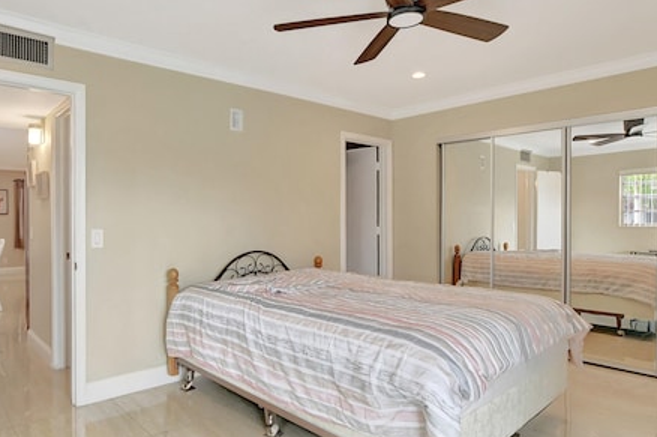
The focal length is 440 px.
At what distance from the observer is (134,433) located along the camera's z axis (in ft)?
8.57

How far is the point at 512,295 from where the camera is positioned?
121 inches

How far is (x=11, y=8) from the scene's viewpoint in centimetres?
255

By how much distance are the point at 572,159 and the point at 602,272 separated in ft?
3.48

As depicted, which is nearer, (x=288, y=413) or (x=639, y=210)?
(x=288, y=413)

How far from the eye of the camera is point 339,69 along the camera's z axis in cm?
399

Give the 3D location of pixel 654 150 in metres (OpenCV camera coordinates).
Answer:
(2.71, -0.57, 4.07)

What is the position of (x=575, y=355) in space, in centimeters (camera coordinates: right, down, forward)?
(166, 94, 323)

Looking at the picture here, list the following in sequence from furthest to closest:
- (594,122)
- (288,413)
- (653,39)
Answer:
(594,122) → (653,39) → (288,413)

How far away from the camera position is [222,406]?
121 inches

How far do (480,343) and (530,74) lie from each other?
3119 millimetres

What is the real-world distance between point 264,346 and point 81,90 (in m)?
2.23

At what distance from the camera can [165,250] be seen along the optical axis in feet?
11.3

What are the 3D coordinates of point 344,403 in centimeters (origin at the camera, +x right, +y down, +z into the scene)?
(6, 89, 214)

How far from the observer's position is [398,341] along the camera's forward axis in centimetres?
205

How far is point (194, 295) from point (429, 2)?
7.82 ft

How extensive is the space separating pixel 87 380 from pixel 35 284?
6.50 feet

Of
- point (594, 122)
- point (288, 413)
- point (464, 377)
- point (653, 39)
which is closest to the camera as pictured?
point (464, 377)

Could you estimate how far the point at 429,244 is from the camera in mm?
5326

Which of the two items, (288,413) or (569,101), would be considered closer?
(288,413)

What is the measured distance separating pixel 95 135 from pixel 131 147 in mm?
276

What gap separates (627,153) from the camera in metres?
4.20

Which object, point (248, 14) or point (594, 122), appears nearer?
point (248, 14)
